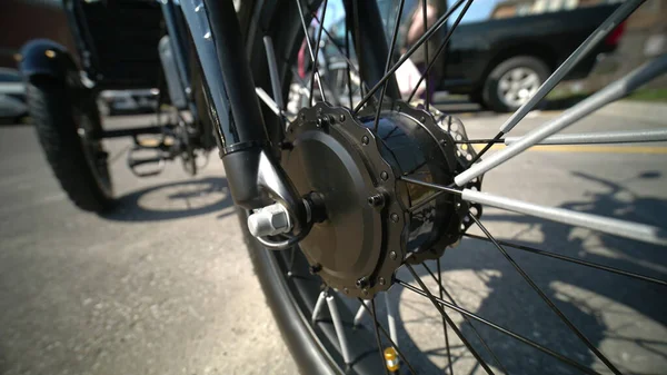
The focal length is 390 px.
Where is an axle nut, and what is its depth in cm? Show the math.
Position in the image: (269, 220)
Opposite edges: (248, 226), (288, 217)
Size in pixels = sqrt((288 - 248)^2 + (226 - 217)^2) = 41 px
Real size ≈ 2.8 cm
Depth = focal length * real size / size in pixels = 390 * 2.8 / 41 = 26.6 cm
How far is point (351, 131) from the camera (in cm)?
26.5
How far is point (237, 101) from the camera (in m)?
0.278
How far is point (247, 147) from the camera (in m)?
0.278
